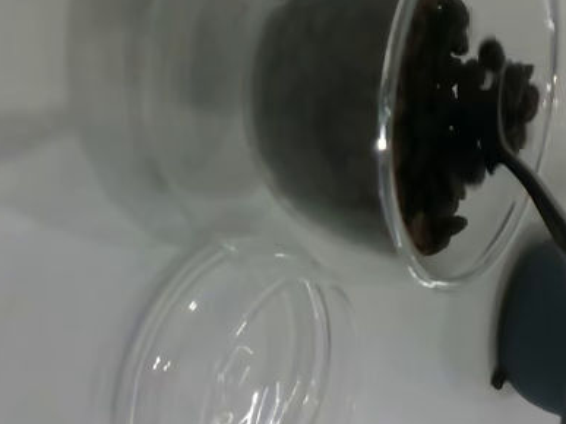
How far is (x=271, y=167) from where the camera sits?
0.224m

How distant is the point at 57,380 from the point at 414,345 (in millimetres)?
190

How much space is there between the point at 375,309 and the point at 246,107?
0.483 ft

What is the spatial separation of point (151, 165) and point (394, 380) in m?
0.174

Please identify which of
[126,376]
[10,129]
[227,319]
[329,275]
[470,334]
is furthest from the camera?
[470,334]

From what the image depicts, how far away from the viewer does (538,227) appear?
0.473 metres

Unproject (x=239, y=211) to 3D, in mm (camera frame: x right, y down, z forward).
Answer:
(-13, 0, 273)

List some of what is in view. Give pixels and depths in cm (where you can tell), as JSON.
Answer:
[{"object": "empty cup lid", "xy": [233, 383], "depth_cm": 28.4}, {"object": "coffee beans", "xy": [440, 148], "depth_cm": 20.4}, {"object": "clear coffee cup", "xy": [208, 88]}]

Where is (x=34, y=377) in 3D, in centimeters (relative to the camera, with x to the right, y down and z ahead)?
(-6.0, 4.1, 22.1)

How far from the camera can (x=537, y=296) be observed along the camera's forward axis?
1.403 ft

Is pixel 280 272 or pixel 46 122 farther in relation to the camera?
pixel 280 272

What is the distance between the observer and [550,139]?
1.547 feet

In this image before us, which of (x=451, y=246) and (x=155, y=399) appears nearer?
(x=451, y=246)

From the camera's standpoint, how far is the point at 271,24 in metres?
0.215

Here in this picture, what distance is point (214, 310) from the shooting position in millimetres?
271

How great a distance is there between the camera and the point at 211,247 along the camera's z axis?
0.266 meters

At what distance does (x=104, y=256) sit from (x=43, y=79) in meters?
0.049

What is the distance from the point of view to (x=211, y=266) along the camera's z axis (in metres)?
0.267
